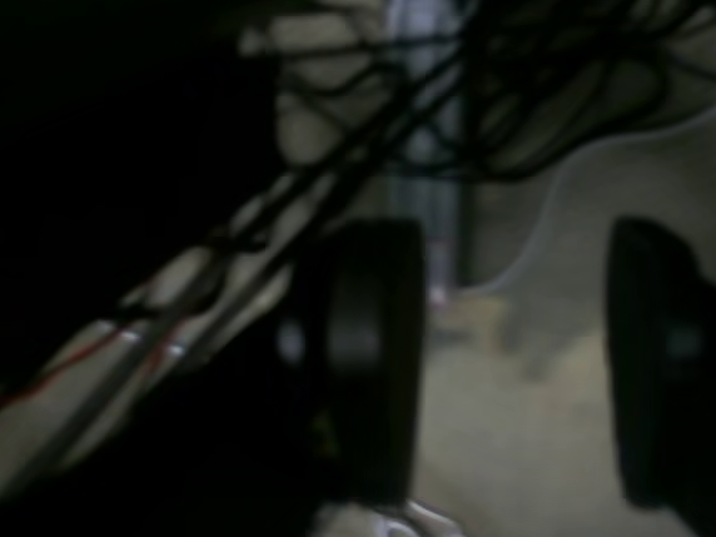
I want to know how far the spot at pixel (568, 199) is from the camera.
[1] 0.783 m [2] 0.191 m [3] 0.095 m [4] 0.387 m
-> [4] 0.387 m
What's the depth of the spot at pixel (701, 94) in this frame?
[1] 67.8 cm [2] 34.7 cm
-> [2] 34.7 cm
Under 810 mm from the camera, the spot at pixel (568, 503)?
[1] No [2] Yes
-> [2] Yes
